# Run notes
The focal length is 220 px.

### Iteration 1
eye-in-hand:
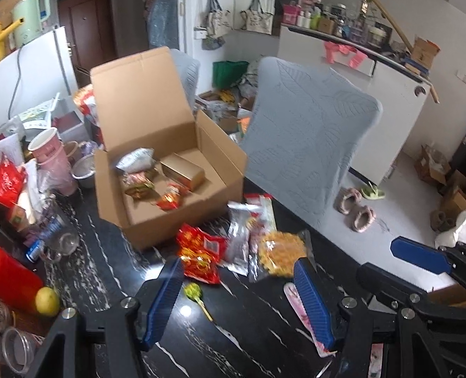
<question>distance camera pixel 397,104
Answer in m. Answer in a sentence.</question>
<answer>In this image, the depth of pixel 397,104 is roughly 1.033 m.</answer>
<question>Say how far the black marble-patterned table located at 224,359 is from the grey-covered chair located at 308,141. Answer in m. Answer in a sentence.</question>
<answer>The segment joining the black marble-patterned table located at 224,359 and the grey-covered chair located at 308,141 has a length of 0.645 m.</answer>
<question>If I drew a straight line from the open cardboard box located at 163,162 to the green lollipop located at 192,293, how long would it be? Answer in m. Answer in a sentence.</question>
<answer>Between the open cardboard box located at 163,162 and the green lollipop located at 192,293, the distance is 0.297 m.</answer>
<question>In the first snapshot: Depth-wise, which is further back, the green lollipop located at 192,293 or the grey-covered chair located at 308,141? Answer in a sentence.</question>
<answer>Of the green lollipop located at 192,293 and the grey-covered chair located at 308,141, the one sitting further away is the grey-covered chair.</answer>

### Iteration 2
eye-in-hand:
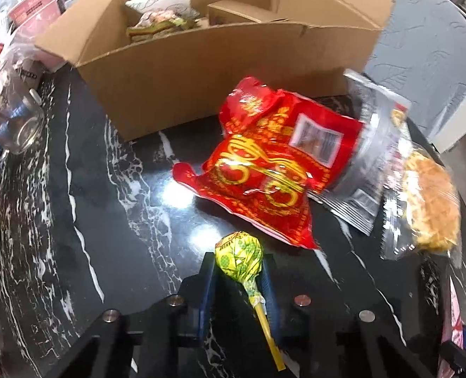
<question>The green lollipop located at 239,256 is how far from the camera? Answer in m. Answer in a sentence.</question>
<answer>Seen from the camera, the green lollipop located at 239,256 lies at a depth of 0.105 m.</answer>
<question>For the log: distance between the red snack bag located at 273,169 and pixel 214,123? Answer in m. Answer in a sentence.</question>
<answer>In the real scene, the red snack bag located at 273,169 and pixel 214,123 are separated by 0.078 m, point to point.</answer>
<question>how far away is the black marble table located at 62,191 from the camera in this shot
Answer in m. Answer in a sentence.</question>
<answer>The depth of the black marble table located at 62,191 is 0.153 m.</answer>

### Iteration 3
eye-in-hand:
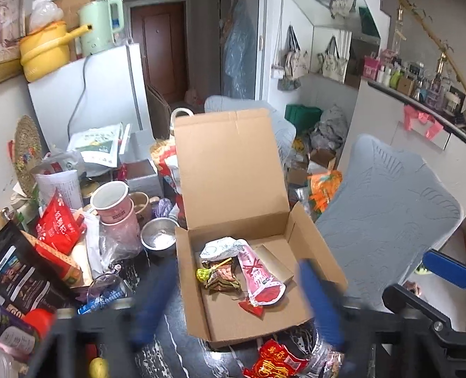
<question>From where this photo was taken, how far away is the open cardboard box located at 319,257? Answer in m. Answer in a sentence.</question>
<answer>In this image, the depth of the open cardboard box located at 319,257 is roughly 0.374 m.</answer>
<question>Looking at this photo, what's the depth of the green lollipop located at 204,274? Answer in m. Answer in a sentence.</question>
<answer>From the lens, the green lollipop located at 204,274 is about 0.380 m away.</answer>

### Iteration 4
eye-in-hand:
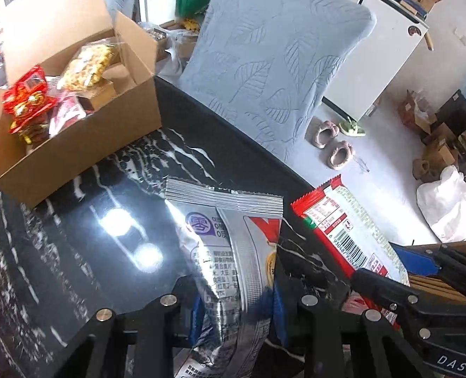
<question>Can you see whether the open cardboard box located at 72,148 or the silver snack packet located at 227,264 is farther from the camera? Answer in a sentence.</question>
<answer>Between the open cardboard box located at 72,148 and the silver snack packet located at 227,264, the more distant from the lens is the open cardboard box.</answer>
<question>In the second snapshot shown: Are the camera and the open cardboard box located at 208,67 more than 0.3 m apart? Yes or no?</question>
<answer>No.</answer>

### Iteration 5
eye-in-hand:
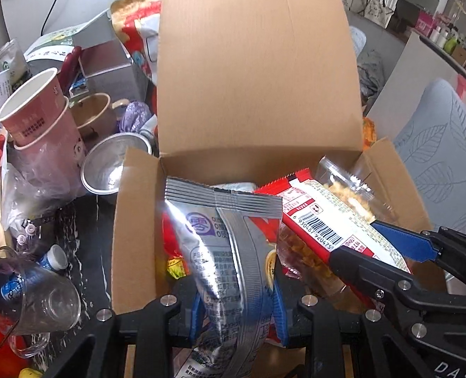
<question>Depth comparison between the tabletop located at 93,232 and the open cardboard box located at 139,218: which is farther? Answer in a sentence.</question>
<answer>Between the tabletop located at 93,232 and the open cardboard box located at 139,218, the more distant from the lens is the tabletop.</answer>
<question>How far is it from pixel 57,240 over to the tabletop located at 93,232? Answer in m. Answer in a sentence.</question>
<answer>From pixel 57,240 to the tabletop located at 93,232 it is 0.066 m.</answer>
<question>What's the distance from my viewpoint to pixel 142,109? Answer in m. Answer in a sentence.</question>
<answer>From where the picture was taken, pixel 142,109 is about 0.291 m away.</answer>

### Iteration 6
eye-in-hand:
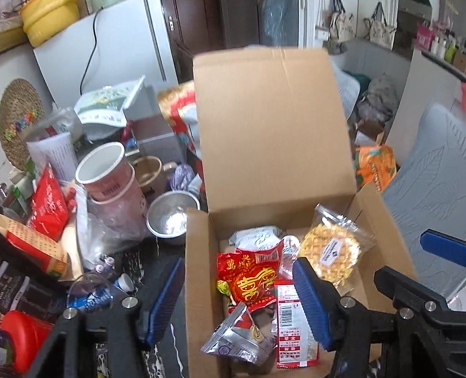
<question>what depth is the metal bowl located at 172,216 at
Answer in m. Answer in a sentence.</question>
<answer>In camera coordinates, the metal bowl located at 172,216 has a depth of 0.397 m.</answer>
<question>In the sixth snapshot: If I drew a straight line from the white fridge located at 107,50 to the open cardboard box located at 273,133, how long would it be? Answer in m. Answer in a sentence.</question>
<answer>The estimated distance from the open cardboard box located at 273,133 to the white fridge located at 107,50 is 0.701 m.</answer>
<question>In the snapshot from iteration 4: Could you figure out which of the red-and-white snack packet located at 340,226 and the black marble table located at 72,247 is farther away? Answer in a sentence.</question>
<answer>Comparing how far the red-and-white snack packet located at 340,226 and the black marble table located at 72,247 are from the camera, the farther is the black marble table.</answer>
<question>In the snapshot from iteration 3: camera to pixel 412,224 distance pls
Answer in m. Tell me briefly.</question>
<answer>Pixel 412,224 lies at roughly 0.477 m from the camera.</answer>
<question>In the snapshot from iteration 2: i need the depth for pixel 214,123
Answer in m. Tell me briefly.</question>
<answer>Pixel 214,123 appears at a camera distance of 0.172 m.</answer>
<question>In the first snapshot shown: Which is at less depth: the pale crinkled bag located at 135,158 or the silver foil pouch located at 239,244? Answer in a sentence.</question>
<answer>When the pale crinkled bag located at 135,158 and the silver foil pouch located at 239,244 are compared by distance to the camera, the closer is the silver foil pouch.</answer>
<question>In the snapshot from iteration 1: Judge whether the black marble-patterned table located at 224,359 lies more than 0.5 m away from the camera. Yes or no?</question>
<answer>No.</answer>
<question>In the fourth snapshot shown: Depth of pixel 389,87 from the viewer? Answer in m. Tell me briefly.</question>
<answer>Measured from the camera, pixel 389,87 is 1.690 m away.</answer>
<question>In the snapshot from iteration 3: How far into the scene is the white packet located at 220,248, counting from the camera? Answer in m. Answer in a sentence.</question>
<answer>The white packet located at 220,248 appears at a camera distance of 0.410 m.</answer>
